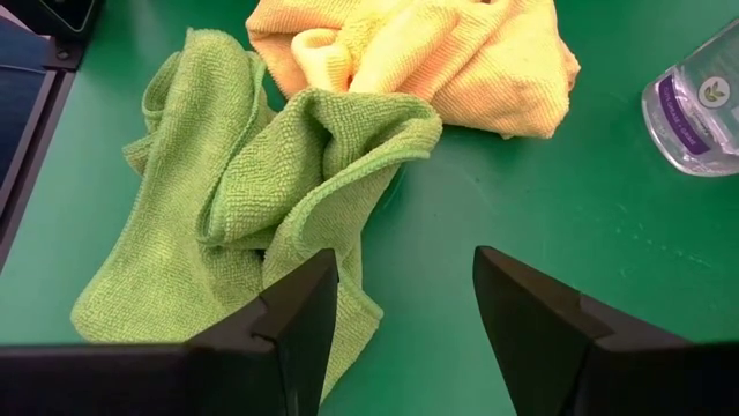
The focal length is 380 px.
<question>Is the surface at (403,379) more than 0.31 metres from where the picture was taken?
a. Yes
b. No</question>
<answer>b</answer>
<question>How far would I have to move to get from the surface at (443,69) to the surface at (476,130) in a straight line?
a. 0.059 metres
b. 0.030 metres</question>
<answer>a</answer>
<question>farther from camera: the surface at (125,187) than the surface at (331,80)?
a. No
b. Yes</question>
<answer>b</answer>
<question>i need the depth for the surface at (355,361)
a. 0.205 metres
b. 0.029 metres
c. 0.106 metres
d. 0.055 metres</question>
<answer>a</answer>
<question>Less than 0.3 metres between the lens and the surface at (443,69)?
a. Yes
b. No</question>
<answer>a</answer>
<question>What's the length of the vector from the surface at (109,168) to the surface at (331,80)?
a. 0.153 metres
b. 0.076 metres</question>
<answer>a</answer>
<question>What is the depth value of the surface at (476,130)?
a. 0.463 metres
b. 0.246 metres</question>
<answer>b</answer>
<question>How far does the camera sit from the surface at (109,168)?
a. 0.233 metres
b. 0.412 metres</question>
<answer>a</answer>
